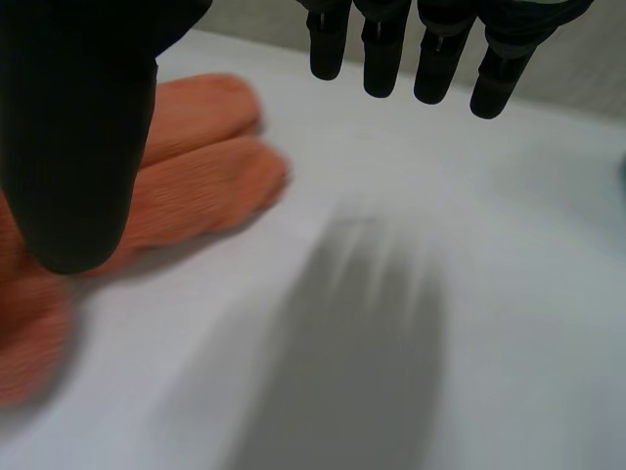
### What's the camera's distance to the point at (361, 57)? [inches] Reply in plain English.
28.0 in.

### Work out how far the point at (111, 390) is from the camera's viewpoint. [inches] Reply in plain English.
Around 6.8 in.

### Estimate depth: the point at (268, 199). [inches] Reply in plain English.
Roughly 12.1 in.

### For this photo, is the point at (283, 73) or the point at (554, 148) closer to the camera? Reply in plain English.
The point at (554, 148) is closest.

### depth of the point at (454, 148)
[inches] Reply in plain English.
The depth is 17.4 in.

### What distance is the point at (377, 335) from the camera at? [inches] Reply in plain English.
I'd estimate 8.4 in.

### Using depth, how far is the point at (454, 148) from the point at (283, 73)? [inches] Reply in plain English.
Best guess: 11.6 in.

